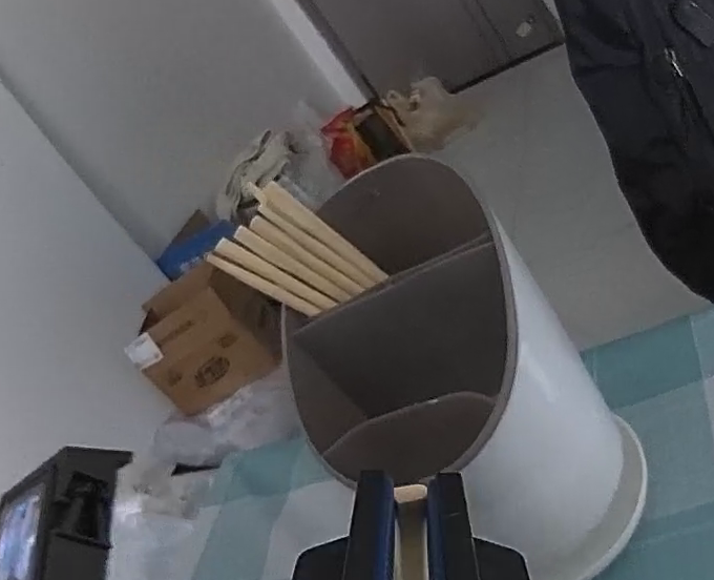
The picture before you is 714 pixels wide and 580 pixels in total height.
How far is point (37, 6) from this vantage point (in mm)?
1441

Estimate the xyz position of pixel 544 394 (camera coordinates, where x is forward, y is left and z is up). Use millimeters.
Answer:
(218, -65, -36)

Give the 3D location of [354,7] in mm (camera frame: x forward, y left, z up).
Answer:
(2453, 27, 1143)

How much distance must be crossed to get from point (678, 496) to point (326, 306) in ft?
0.596

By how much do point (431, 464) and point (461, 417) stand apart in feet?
0.096

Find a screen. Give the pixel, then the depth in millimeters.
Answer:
[27, 561], 189 millimeters

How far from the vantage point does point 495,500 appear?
22.0 centimetres

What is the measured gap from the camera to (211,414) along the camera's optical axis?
129.2cm

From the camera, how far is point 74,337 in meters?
1.261

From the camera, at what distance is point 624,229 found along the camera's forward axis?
1151 millimetres

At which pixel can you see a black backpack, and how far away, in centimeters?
[668,36], 36.3 centimeters

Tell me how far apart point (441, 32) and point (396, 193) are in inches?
94.00

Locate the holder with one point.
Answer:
(500, 393)

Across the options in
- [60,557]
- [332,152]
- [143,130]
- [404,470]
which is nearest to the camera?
[60,557]

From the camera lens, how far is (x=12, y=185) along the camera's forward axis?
1.239 metres

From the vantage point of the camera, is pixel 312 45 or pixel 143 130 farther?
pixel 312 45

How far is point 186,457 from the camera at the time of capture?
1.299m

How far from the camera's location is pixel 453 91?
8.392 feet

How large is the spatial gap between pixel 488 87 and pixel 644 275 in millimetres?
1482

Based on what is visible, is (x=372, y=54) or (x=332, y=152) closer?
(x=332, y=152)
